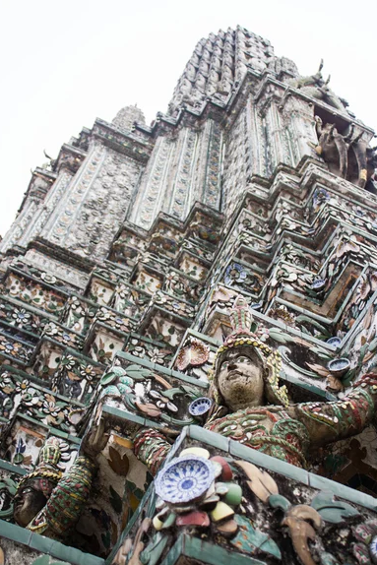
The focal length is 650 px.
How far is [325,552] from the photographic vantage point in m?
2.30

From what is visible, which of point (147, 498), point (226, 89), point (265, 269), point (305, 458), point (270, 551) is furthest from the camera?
point (226, 89)

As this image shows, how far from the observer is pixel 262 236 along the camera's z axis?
7950 mm

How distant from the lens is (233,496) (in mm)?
2353

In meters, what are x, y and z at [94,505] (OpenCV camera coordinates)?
(-0.51, 1.21, 3.55)

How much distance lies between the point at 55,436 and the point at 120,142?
1287 centimetres

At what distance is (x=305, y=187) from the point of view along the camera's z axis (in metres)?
8.40

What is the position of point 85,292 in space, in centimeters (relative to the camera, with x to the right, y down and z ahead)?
(-144, 14, 911)

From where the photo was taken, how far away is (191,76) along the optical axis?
21.6 m

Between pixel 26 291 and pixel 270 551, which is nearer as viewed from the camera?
pixel 270 551

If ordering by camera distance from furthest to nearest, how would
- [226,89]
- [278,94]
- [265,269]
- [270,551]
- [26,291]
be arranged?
[226,89] > [278,94] > [26,291] > [265,269] > [270,551]

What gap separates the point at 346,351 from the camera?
4395 mm

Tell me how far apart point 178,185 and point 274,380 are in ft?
34.9

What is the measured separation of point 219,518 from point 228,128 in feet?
46.1

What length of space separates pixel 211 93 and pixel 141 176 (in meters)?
4.82

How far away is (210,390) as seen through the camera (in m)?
3.85

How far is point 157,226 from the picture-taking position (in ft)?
36.1

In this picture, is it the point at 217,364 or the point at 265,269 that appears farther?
the point at 265,269

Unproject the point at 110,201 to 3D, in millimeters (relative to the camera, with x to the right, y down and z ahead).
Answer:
(-1691, -1766, 14262)

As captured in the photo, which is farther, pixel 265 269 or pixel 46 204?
pixel 46 204

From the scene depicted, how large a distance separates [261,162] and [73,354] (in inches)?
222

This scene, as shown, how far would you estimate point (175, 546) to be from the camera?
2156 mm

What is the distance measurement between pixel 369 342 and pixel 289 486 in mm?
1671
